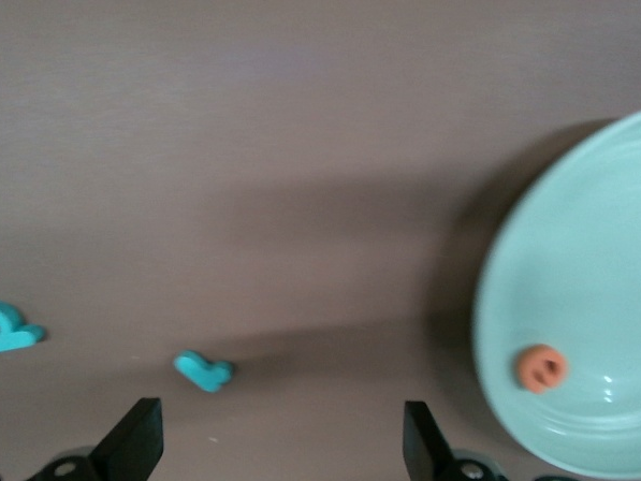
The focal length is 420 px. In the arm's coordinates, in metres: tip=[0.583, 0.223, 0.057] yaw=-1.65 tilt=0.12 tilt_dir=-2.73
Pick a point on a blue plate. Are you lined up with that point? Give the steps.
Blue plate: at (567, 283)
Going straight down, the gripper lands at: (286, 347)
Offset right in the picture ≈ 0.148 m
Offset up in the picture ≈ 0.033 m
Picture right, in the arm's axes = (cos(yaw), sin(yaw)) = (cos(-1.65), sin(-1.65)) = (-0.079, -0.997)
Picture up, in the arm's axes = (-sin(yaw), cos(yaw)) = (0.997, -0.079)
Move = offset right * picture right + offset up * picture up = 0.148 * (-0.079, -0.997) + 0.033 * (0.997, -0.079) = (0.021, -0.150) m
Goal = tip + move = (0.583, 0.223) + (0.021, -0.150) = (0.604, 0.073) m
Distance to move = sqrt(0.021^2 + (-0.150)^2) = 0.151 m
Lined up (within 0.02 m)? 0.151 >= 0.02, so no
